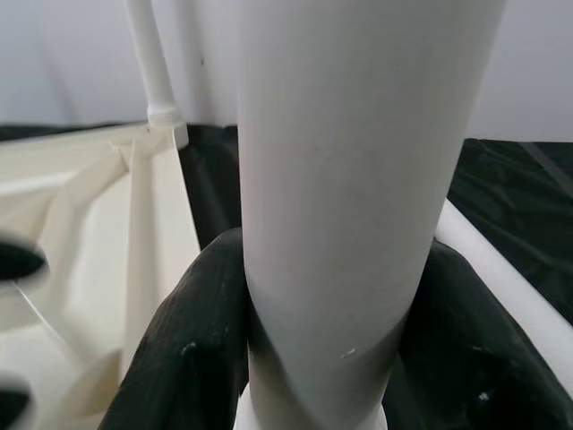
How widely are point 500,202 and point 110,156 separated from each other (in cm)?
44.1

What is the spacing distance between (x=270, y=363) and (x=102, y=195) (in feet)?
1.161

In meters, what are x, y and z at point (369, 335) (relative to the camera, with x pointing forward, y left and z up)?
(0.063, -0.015, -0.022)

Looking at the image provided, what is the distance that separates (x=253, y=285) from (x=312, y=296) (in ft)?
0.039

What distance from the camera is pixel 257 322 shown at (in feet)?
0.220

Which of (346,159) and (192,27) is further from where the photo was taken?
(192,27)

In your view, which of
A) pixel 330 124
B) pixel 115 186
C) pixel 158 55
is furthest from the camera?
pixel 158 55

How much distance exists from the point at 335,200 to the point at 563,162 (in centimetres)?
51.0

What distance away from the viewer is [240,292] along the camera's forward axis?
0.209 ft

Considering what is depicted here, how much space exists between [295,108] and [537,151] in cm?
52.9

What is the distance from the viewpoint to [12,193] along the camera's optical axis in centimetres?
37.5

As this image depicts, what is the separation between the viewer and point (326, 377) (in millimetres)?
67

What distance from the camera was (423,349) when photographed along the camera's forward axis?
0.210 ft

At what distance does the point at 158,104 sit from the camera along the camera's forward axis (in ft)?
1.726

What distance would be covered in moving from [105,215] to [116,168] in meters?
0.096

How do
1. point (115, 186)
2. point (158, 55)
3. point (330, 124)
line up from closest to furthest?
point (330, 124) < point (115, 186) < point (158, 55)

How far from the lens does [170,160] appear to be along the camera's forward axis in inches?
17.07

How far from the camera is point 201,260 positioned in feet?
0.225

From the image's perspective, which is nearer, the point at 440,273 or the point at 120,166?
the point at 440,273

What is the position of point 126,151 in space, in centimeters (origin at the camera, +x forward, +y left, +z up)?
(45.4, 20.0, 7.3)

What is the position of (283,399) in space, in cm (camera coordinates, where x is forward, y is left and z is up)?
(7.2, 0.0, -3.8)

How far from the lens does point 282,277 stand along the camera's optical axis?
5.9 centimetres

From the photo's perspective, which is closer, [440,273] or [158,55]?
[440,273]
